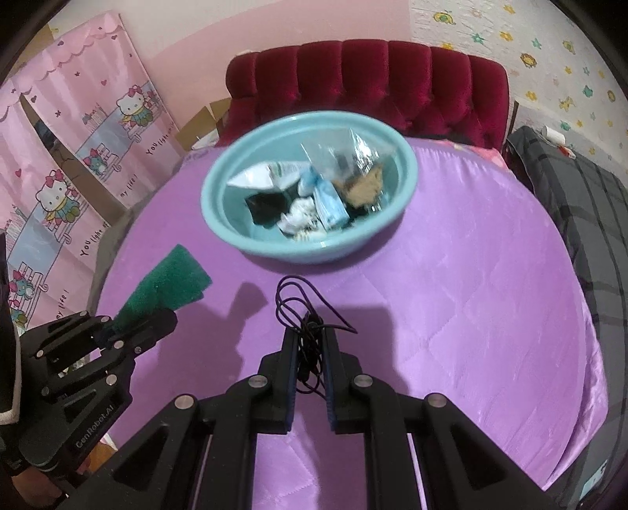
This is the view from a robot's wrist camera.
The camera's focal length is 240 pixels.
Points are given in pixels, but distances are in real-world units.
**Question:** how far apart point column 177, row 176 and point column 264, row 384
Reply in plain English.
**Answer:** distance from point column 177, row 176 to point column 264, row 384 is roughly 21.6 inches

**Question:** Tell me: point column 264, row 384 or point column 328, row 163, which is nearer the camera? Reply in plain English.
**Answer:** Between point column 264, row 384 and point column 328, row 163, the one more in the foreground is point column 264, row 384.

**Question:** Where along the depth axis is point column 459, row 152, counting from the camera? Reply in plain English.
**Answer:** The distance between the camera and point column 459, row 152 comes out to 13.9 inches.

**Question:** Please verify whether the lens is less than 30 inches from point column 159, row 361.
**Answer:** yes

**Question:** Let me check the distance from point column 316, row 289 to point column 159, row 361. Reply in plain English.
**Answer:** The distance from point column 316, row 289 to point column 159, row 361 is 9.7 inches.

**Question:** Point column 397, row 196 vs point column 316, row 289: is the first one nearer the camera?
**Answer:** yes

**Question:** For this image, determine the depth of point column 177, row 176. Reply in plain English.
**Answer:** The range from the camera to point column 177, row 176 is 18.3 inches.

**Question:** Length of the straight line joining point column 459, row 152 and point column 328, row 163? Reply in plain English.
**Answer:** The estimated distance from point column 328, row 163 to point column 459, row 152 is 11.1 inches.

